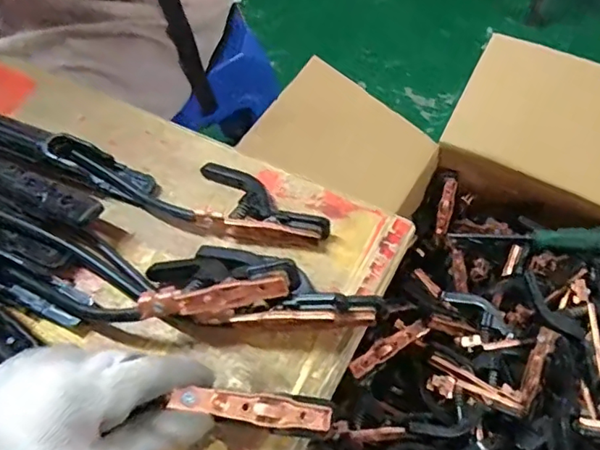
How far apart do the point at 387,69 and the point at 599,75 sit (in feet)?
4.823

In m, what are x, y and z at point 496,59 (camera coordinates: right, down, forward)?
(0.219, -0.185, 0.566)

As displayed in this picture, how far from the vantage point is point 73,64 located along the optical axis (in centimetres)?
71.5

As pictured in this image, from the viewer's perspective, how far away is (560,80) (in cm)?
56.2

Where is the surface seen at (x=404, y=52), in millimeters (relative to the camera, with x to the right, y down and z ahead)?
(396, -647, 1949)

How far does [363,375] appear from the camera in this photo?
50.4cm

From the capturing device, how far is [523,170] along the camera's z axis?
56.1 cm

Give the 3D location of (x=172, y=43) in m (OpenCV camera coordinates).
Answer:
(-0.152, -0.223, 0.676)

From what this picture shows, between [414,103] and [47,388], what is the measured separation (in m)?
1.264

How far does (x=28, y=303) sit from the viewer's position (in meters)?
0.404

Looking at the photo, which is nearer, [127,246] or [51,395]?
[51,395]

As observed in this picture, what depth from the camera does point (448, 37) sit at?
1929mm

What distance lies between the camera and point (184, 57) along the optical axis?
2.249ft

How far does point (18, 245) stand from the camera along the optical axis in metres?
0.433

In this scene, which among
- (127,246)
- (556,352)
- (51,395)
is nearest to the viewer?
(51,395)

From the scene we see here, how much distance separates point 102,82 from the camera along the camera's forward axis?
2.442ft

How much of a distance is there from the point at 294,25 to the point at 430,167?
1.378 m

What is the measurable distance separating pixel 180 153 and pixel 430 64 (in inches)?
67.26

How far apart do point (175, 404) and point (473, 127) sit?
16.47 inches

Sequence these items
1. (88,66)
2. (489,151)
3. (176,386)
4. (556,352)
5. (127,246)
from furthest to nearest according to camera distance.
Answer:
1. (88,66)
2. (489,151)
3. (556,352)
4. (127,246)
5. (176,386)

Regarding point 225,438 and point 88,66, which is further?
point 88,66

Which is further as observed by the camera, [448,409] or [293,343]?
[448,409]

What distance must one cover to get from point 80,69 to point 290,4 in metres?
1.187
